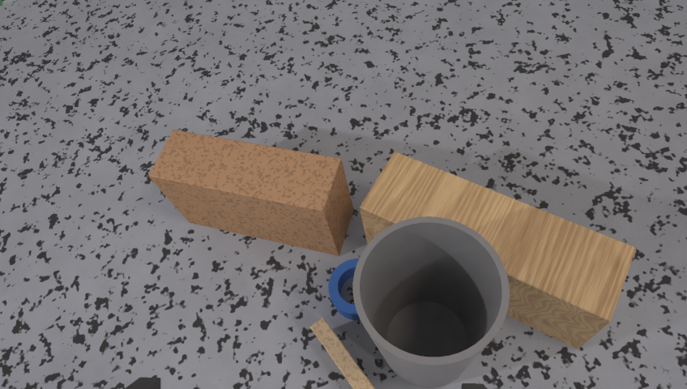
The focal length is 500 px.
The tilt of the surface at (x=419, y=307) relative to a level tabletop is 0°.
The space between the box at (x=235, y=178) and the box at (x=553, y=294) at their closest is 0.9 in.
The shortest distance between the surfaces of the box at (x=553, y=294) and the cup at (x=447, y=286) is 0.3 in.
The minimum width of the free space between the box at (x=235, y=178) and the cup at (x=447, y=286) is 2.5 in.
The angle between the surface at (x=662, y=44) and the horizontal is 0°.
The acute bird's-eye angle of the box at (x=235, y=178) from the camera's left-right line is 16°.
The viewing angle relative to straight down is 31°.
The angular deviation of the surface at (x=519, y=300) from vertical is 0°.
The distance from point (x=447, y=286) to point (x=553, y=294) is 3.0 in.
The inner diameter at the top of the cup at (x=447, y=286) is 3.2 in.
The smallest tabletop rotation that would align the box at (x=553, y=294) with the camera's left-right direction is 31°.
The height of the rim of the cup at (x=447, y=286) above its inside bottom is 5.0 in.
